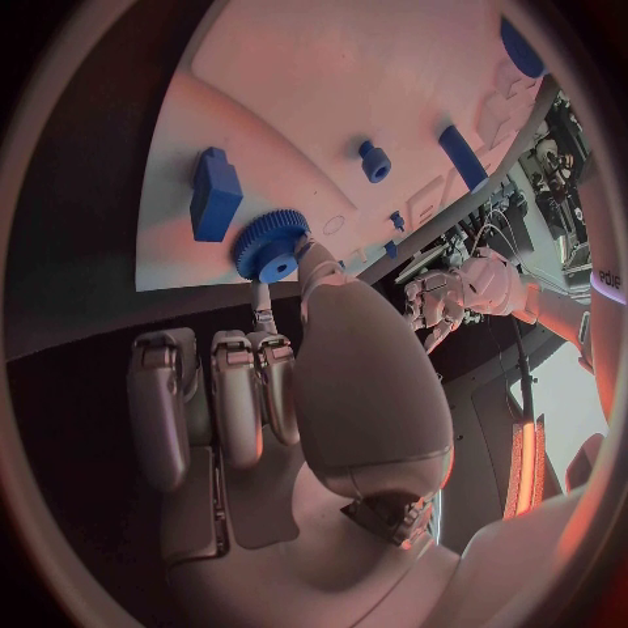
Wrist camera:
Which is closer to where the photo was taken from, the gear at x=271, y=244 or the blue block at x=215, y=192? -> the blue block
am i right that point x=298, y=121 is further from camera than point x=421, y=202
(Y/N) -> N
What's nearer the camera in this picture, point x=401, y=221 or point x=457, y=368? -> point x=401, y=221
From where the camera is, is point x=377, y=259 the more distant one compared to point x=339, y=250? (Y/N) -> Y
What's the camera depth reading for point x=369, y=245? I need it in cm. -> 25.3 centimetres
